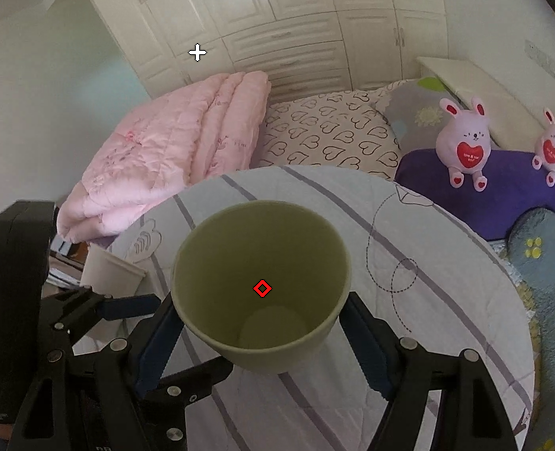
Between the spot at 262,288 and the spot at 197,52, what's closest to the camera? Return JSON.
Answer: {"answer": "spot at 262,288"}
